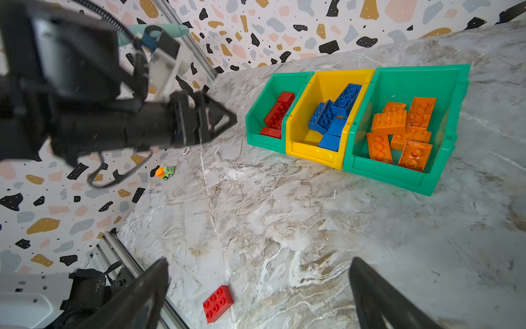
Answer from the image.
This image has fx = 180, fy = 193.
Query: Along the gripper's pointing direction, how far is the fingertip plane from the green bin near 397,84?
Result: 29 centimetres
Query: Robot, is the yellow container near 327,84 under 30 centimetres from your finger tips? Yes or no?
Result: no
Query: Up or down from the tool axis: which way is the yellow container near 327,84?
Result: up
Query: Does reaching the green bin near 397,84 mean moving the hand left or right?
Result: right
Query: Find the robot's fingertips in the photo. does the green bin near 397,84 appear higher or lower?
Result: higher
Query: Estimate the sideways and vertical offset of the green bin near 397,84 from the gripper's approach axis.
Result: 24 centimetres right, 6 centimetres up
